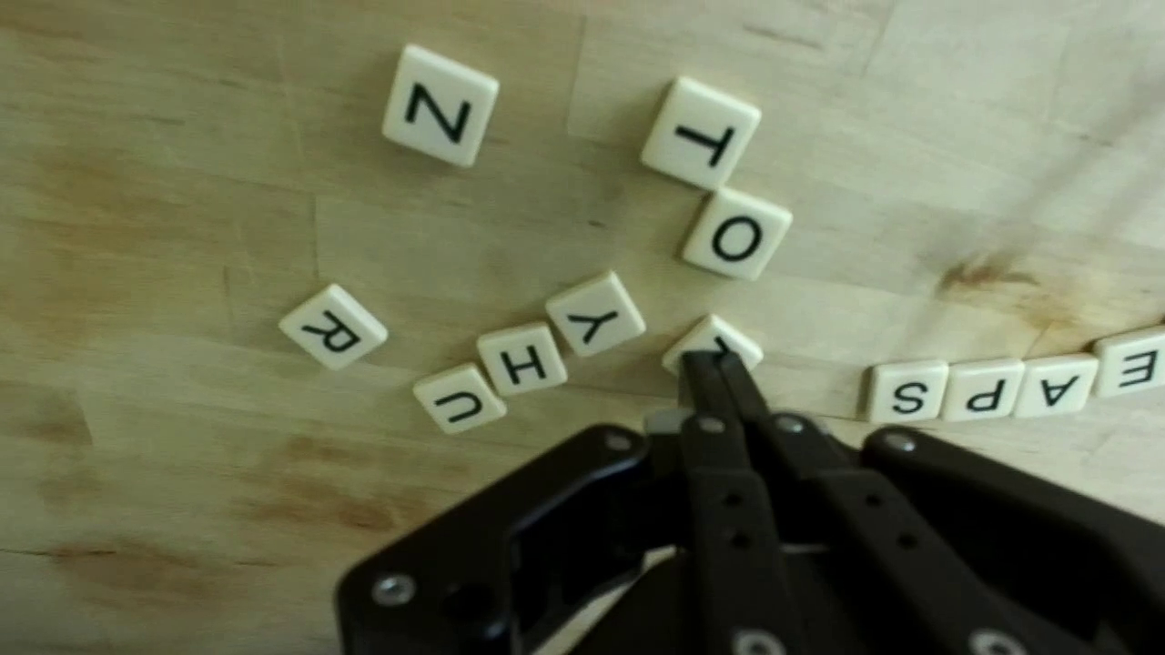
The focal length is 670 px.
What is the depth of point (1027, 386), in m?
0.177
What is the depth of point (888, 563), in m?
0.083
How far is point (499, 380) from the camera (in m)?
0.172
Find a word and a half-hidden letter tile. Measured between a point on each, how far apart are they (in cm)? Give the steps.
Word: pixel (1004, 390), depth ≈ 17.7 cm
Half-hidden letter tile: pixel (712, 333), depth ≈ 16.5 cm
Offset in the image plane ≈ 8.1 cm
Depth offset = 17.7 - 16.5 = 1.2 cm
Distance = √(offset in the image plane² + depth offset²) = √(8.1² + 1.2²) = 8.2 cm
